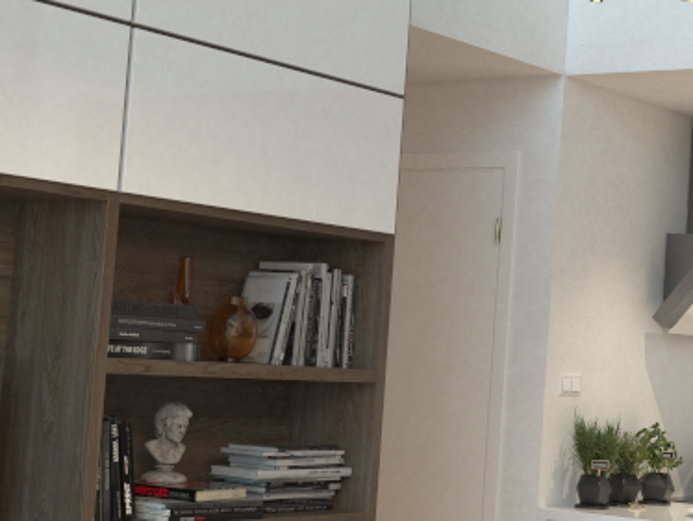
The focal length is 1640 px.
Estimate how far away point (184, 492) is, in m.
4.172
